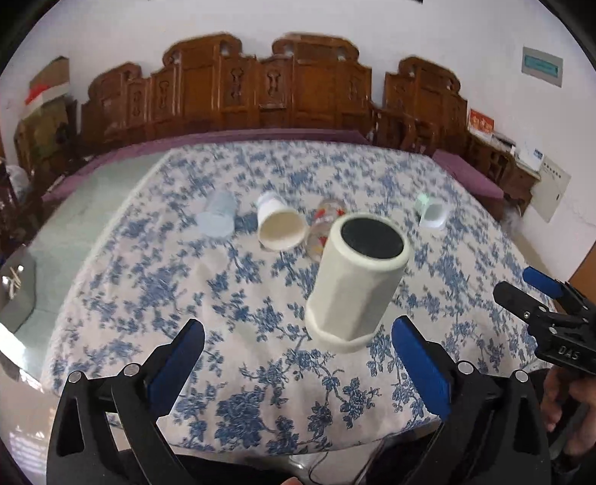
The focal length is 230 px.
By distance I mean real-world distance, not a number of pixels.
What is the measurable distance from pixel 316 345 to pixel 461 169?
129.4 cm

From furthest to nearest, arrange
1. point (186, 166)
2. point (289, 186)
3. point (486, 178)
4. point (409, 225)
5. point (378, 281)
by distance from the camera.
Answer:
point (486, 178), point (186, 166), point (289, 186), point (409, 225), point (378, 281)

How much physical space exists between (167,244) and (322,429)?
348 millimetres

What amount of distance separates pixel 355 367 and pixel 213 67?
155.8 centimetres

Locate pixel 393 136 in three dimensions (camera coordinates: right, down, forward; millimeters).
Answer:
(441, -498, 947)

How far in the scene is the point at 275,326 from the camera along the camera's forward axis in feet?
0.845

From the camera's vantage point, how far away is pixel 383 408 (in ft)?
0.609

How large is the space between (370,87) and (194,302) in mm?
1491

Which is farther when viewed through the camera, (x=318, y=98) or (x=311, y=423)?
(x=318, y=98)

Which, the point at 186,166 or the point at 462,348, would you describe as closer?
the point at 462,348

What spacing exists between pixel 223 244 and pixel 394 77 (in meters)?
1.509

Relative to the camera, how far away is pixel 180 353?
8.3cm

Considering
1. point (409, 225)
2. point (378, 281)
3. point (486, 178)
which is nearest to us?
point (378, 281)

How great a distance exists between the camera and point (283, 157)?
629 millimetres

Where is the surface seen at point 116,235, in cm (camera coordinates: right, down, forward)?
(-35.7, -2.0, 35.8)

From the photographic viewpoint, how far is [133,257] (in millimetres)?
320

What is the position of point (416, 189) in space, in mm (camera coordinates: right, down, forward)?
(313, -145, 554)

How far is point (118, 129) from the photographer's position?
1124 millimetres

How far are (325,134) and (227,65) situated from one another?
74.8cm

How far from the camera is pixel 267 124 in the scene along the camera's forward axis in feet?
4.109

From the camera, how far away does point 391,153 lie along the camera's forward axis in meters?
0.752

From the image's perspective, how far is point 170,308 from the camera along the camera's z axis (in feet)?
0.857
